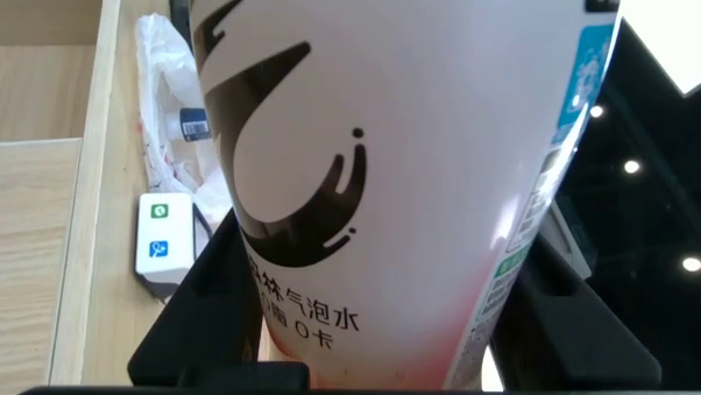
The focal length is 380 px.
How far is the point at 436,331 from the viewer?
0.070 metres

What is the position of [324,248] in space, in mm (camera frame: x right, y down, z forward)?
(-4, 8, 63)

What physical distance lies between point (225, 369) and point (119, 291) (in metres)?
0.337

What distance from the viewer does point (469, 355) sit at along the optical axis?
0.081m

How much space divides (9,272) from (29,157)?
0.105m

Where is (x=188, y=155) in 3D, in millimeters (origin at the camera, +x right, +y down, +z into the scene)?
(-292, -75, 684)

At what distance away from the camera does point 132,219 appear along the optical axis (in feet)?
1.286

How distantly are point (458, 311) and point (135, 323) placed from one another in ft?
1.277

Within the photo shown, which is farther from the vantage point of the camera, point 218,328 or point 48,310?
point 48,310

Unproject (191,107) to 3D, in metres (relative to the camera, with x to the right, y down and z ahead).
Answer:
(-0.265, -0.150, 0.635)

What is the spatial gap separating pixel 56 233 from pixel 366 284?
0.328m

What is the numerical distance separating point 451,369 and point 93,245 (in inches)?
12.38

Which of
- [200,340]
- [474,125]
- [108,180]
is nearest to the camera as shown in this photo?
[474,125]

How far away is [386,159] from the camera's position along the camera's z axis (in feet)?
0.173

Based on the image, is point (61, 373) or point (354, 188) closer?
point (354, 188)

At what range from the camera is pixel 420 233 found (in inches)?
2.29

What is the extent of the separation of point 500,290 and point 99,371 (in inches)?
12.72

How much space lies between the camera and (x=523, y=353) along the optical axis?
3.11 inches

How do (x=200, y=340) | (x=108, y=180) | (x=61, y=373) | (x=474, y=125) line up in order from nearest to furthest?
(x=474, y=125), (x=200, y=340), (x=61, y=373), (x=108, y=180)

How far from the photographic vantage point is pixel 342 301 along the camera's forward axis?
0.221 ft

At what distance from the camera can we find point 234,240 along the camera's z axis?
9.8 centimetres

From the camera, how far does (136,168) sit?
0.427 metres

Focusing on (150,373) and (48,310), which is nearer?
(150,373)
